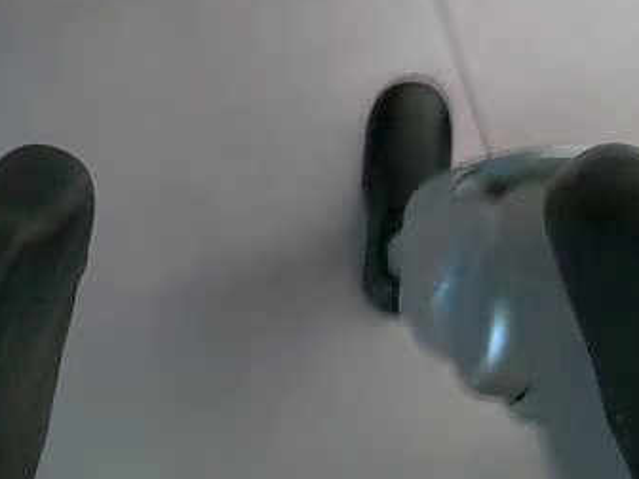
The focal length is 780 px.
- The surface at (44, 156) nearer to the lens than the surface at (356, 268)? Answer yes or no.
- Yes.
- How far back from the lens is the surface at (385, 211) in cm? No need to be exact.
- About 61 centimeters.
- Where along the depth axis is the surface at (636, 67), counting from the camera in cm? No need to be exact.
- About 62 centimeters.
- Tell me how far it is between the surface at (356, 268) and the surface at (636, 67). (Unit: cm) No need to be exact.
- About 28 centimeters.
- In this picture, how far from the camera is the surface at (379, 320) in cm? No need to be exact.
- About 65 centimeters.
